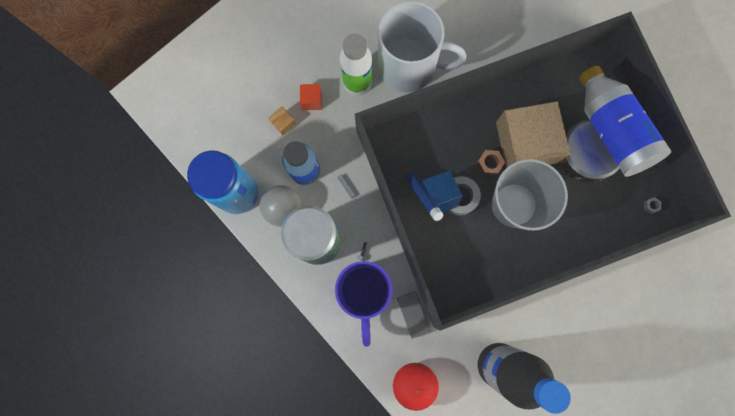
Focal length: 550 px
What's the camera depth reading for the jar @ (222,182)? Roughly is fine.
0.66 m
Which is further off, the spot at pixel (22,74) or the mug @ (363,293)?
the spot at pixel (22,74)
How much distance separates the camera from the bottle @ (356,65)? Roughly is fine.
0.71 m
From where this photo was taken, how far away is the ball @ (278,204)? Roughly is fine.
0.73 m
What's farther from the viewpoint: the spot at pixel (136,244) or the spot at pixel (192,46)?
the spot at pixel (136,244)
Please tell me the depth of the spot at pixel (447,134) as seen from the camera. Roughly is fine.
0.80 m
